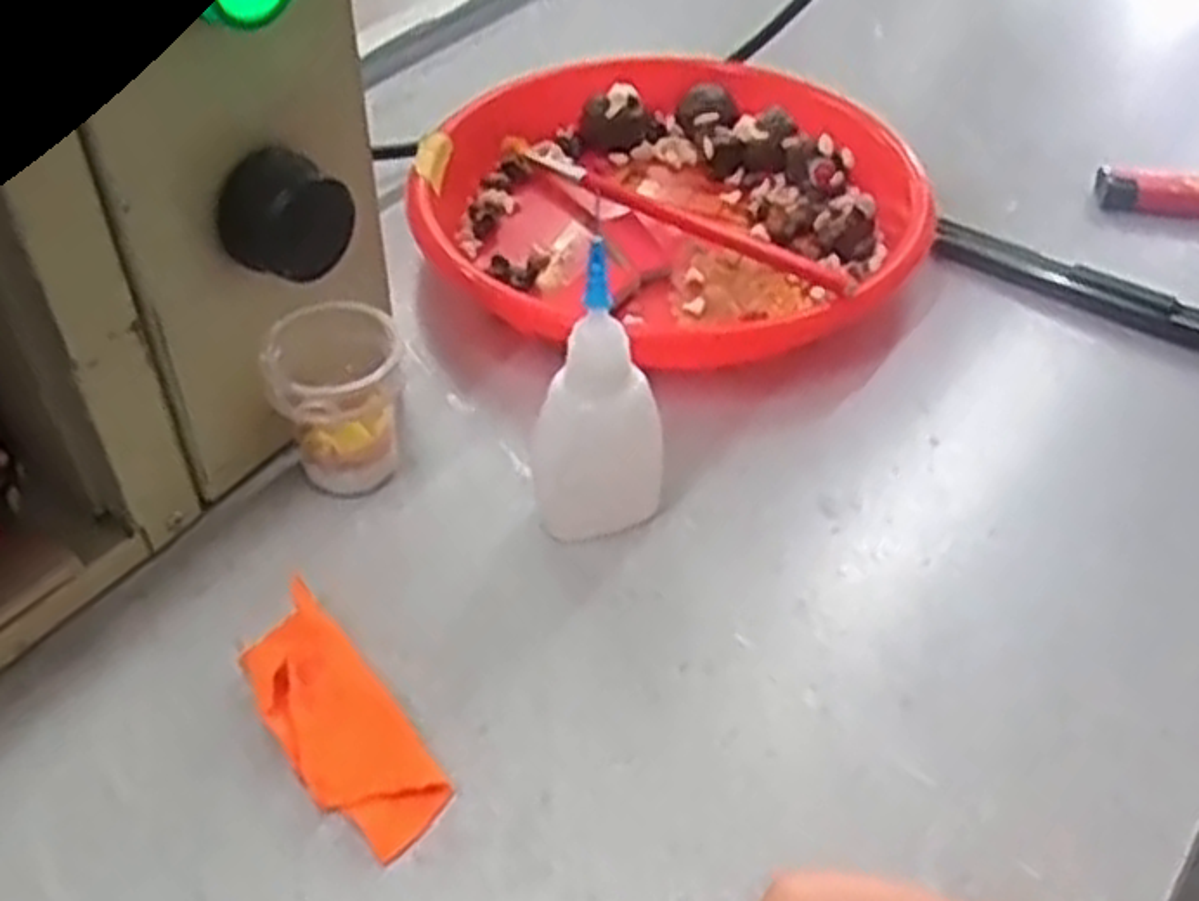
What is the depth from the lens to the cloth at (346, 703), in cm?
28.7
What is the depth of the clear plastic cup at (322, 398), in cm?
34.1
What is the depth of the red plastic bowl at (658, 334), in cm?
43.7
